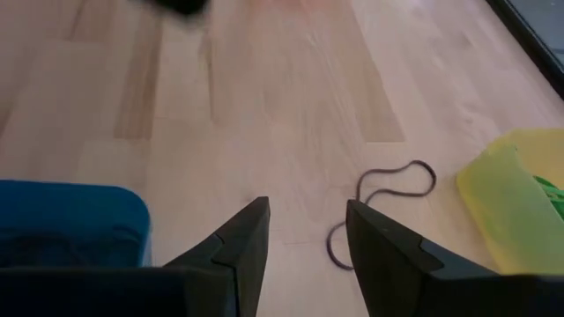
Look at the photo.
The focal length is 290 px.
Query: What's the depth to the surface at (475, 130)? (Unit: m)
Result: 0.323m.
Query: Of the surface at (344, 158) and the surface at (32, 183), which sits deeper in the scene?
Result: The surface at (344, 158).
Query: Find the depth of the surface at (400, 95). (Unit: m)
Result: 0.322m.
